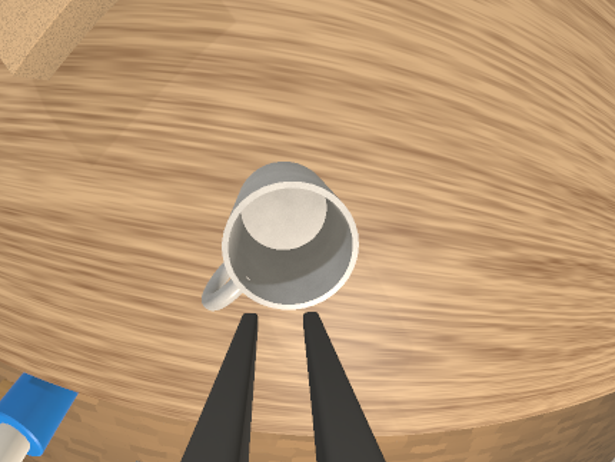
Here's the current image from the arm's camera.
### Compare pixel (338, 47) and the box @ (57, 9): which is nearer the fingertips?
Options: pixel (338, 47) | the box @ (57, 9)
pixel (338, 47)

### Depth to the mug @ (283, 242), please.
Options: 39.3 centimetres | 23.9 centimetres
23.9 centimetres

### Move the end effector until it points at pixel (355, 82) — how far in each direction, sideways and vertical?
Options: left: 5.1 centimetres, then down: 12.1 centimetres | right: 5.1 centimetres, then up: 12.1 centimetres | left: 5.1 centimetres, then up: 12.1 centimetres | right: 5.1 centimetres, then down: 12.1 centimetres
right: 5.1 centimetres, then up: 12.1 centimetres

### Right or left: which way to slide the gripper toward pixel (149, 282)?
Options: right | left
left

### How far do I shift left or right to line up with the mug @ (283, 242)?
right: 0.3 centimetres

